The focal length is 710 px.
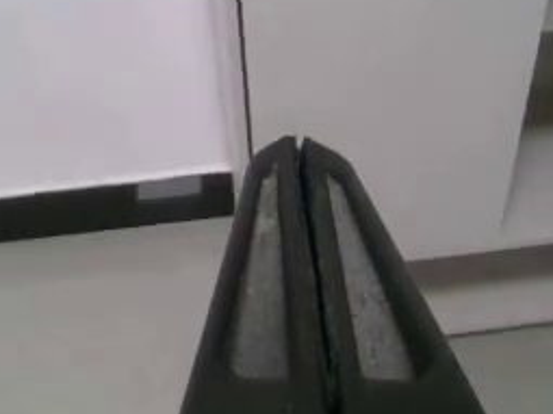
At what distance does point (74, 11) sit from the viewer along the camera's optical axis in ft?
2.80

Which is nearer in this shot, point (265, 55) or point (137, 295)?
point (265, 55)

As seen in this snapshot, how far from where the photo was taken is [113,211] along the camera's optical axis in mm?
1018

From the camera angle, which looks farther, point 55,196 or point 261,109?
point 55,196

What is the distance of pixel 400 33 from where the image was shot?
2.052 ft

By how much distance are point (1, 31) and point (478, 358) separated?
28.08 inches

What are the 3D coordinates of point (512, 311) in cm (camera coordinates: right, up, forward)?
(30.0, -13.3, 92.4)

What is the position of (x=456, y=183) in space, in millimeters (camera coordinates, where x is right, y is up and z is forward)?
(184, 25, 745)

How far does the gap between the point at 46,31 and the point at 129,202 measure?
271 mm

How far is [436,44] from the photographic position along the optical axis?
63.8 cm

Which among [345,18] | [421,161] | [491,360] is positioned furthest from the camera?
[491,360]

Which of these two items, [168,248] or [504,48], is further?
[168,248]

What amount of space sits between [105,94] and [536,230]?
22.24 inches

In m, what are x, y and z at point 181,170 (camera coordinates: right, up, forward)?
(-0.141, 0.053, 1.013)

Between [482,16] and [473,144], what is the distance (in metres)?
0.14

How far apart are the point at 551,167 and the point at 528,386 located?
27.2 centimetres

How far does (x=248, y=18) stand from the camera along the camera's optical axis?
0.59m

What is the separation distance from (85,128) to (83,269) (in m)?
0.20

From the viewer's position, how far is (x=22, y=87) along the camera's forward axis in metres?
0.90

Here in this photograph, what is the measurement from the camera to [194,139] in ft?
3.24

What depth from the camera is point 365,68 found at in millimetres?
641

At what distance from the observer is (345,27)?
61.1cm

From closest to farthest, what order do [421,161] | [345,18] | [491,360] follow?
[345,18] → [421,161] → [491,360]
